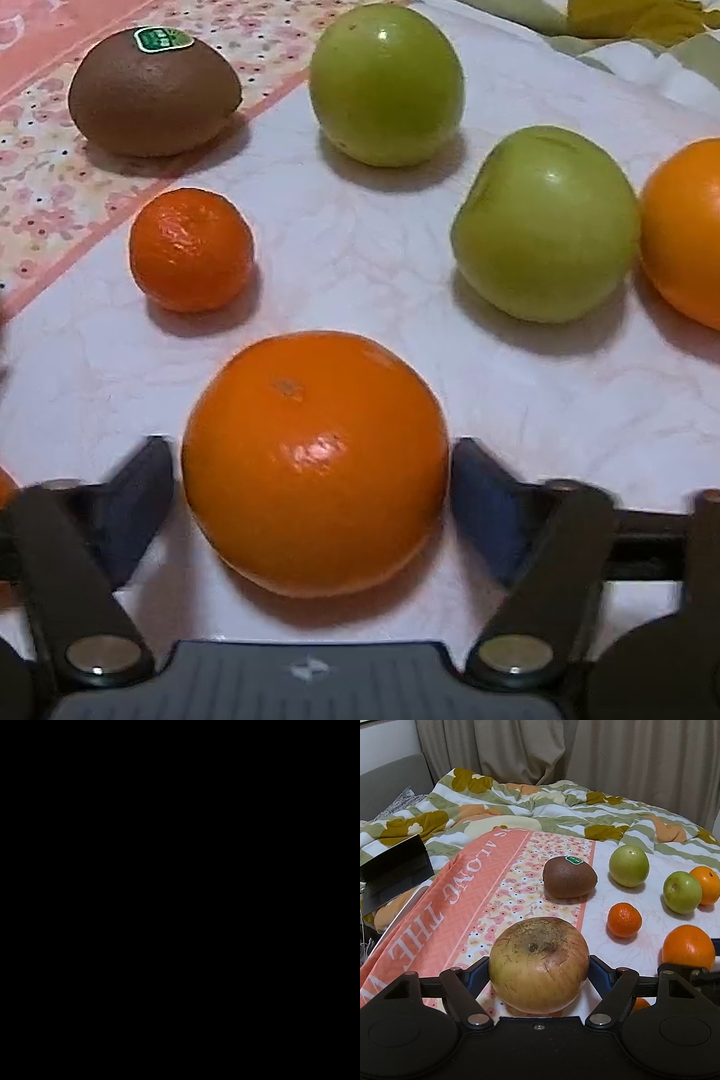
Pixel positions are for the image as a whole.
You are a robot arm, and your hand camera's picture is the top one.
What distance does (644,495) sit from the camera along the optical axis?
16.8cm

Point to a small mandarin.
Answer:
(192,249)

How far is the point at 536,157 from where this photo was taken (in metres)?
0.173

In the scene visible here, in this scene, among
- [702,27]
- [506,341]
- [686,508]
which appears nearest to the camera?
[686,508]

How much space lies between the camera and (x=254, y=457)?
0.117 meters

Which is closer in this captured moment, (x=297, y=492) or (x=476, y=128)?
(x=297, y=492)

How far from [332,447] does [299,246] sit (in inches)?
4.44

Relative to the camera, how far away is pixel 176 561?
6.33 inches

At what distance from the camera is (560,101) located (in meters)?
0.256

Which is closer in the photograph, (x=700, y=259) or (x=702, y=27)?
(x=700, y=259)

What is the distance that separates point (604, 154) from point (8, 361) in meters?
0.182

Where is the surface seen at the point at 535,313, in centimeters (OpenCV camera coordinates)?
(4.7, -1.2, 18.4)

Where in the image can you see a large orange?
[314, 459]

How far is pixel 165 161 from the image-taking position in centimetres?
24.1

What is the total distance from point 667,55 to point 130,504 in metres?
0.563

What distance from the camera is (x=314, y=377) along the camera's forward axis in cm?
12.4

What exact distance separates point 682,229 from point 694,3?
0.643 m

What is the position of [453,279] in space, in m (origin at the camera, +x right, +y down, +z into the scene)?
(0.028, -0.024, 0.208)

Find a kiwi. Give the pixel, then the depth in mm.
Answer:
(154, 93), 217 mm

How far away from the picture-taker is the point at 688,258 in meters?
0.174
